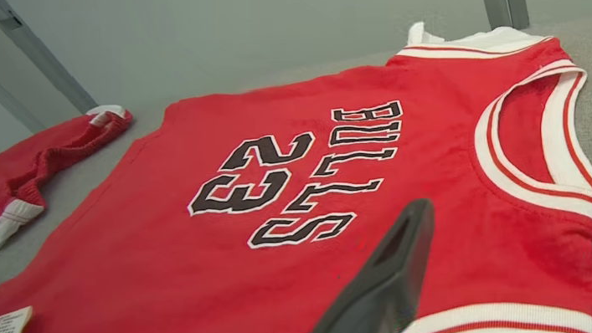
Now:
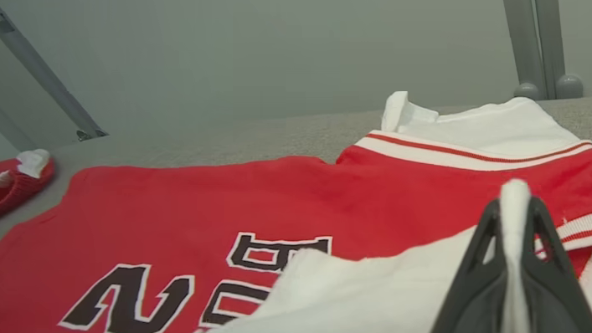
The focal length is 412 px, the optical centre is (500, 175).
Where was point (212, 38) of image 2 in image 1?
[220, 16]
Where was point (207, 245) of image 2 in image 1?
[310, 119]
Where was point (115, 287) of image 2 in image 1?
[254, 147]
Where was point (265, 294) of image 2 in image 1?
[366, 128]
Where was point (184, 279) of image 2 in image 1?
[304, 134]
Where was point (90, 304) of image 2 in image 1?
[238, 158]
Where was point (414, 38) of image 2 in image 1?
[400, 3]
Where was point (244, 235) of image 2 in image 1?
[336, 110]
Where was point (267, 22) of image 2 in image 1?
out of view
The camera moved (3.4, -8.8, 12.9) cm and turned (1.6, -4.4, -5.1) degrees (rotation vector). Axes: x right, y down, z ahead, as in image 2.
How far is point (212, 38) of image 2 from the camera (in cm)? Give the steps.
In image 1: (220, 16)
Lens distortion: too large to triangulate
Depth ≈ 61.6 cm
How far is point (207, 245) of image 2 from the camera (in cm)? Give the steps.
In image 1: (310, 119)
Lens distortion: small
Without the rotation = (310, 119) rotated by (-1.6, 4.4, 5.1) degrees = (353, 118)
Disparity in x = 353 - 207 = 146 px
Pixels from centre = 353 - 500 = -147 px
Depth = (focal length * move right - pixels from centre * move ahead) / disparity = (412 * 3.4 - (-147) * 12.9) / 146 = (1400.8 - (-1896.3)) / 146 = 3297.1 / 146 = 22.6 cm
